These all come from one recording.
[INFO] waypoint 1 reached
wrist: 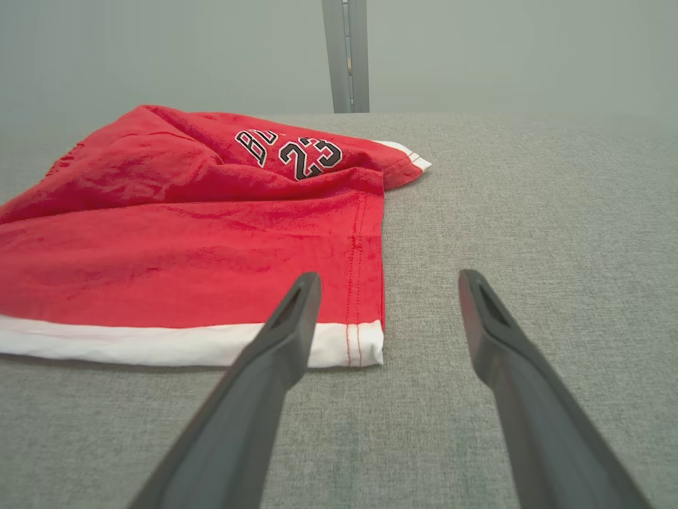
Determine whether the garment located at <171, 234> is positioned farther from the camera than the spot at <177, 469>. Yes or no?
yes

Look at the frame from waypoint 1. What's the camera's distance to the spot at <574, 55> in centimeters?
59.9

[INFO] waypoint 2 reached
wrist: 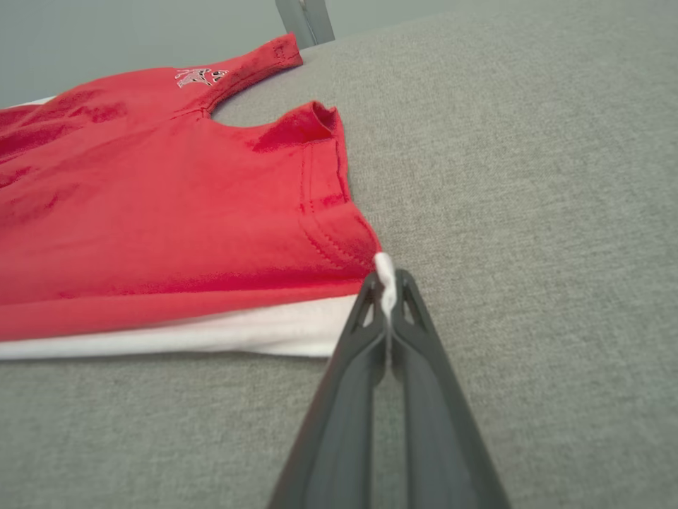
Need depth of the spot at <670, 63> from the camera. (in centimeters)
15.4

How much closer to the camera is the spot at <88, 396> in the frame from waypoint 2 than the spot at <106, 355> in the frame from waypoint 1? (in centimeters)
5.3

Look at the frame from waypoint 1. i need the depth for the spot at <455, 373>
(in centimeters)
16.0

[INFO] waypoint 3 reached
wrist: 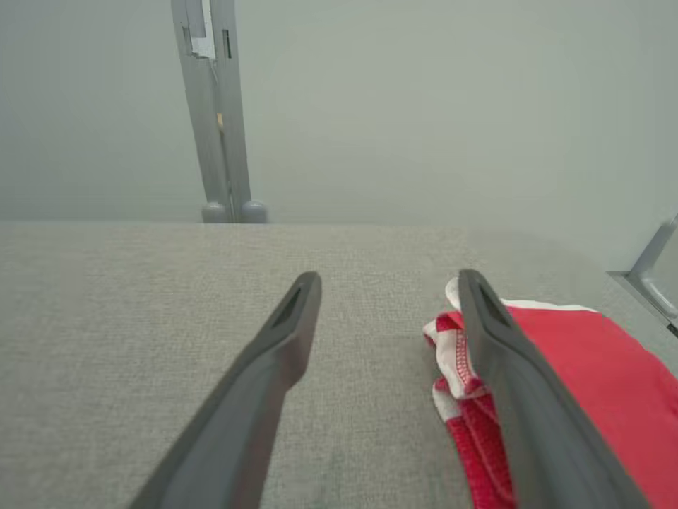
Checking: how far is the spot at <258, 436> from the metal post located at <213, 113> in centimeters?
56.4

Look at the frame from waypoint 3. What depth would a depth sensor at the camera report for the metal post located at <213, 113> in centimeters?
54.5

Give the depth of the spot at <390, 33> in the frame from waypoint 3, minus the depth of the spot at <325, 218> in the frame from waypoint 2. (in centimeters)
37.1

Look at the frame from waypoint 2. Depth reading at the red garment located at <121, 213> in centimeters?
17.7

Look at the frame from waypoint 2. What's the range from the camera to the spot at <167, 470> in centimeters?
10.7

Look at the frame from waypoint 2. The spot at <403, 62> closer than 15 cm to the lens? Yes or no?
no

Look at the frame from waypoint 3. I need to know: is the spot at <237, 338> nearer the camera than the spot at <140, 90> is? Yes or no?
yes

